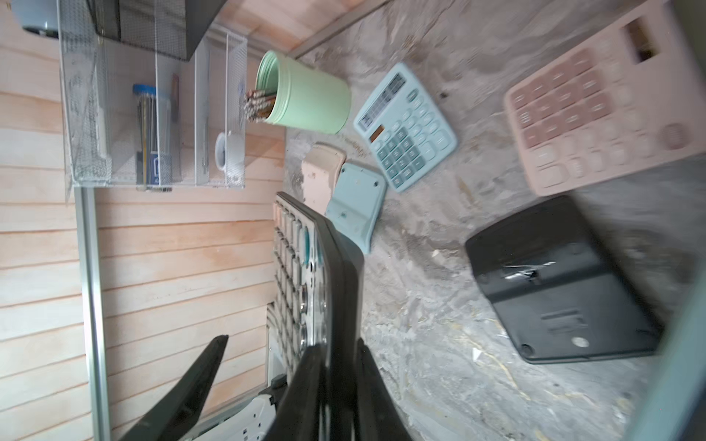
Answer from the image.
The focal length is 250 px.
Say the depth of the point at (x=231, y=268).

73.6 cm

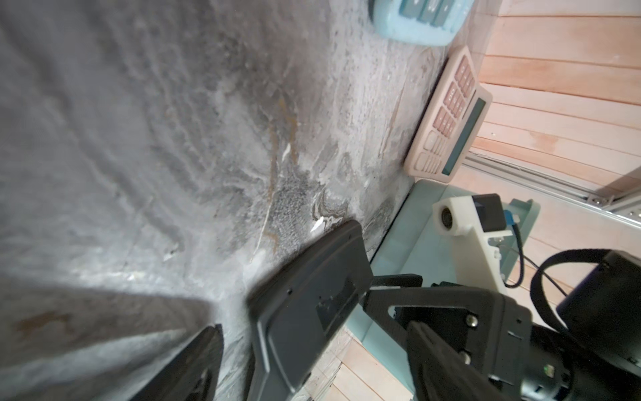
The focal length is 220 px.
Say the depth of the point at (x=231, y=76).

6.1 cm

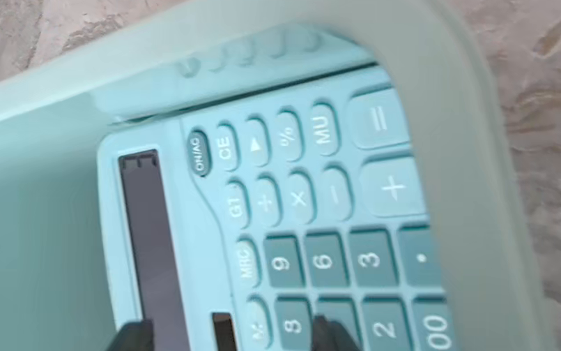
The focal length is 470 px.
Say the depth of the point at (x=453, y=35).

8.1 cm

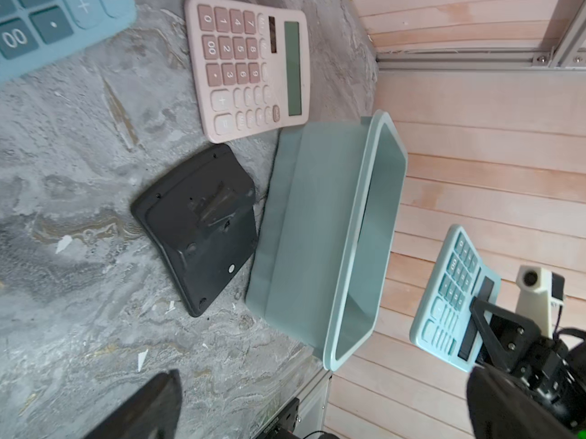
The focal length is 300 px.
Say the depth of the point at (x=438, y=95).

68.5 cm

